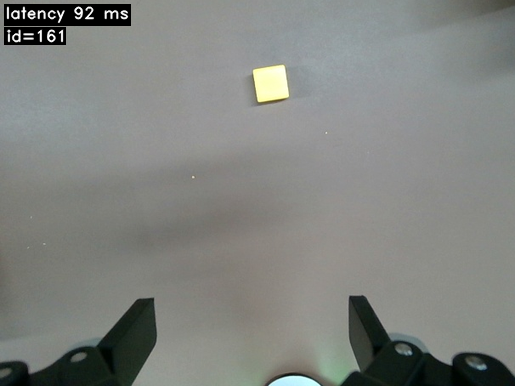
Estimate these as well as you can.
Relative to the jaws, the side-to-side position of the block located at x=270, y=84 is 9mm to the right.
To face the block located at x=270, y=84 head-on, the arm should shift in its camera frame up.
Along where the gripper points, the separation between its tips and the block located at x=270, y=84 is 365mm.
